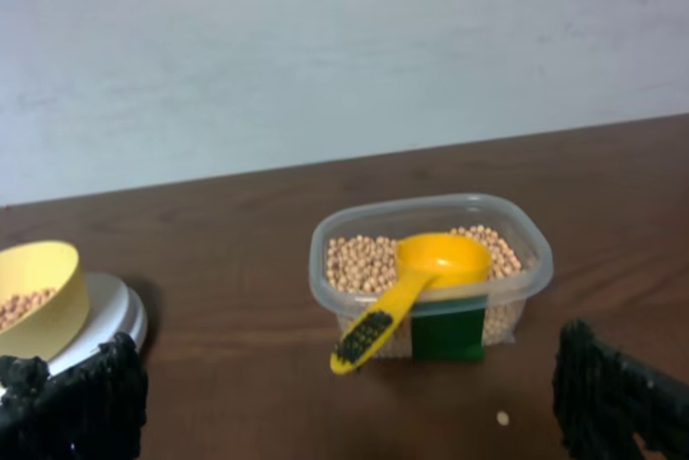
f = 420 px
Euclidean distance to the yellow scoop at (443, 261) from fingertips: 21 cm
the bowl at (29, 267) from gripper fingertips: 35 cm
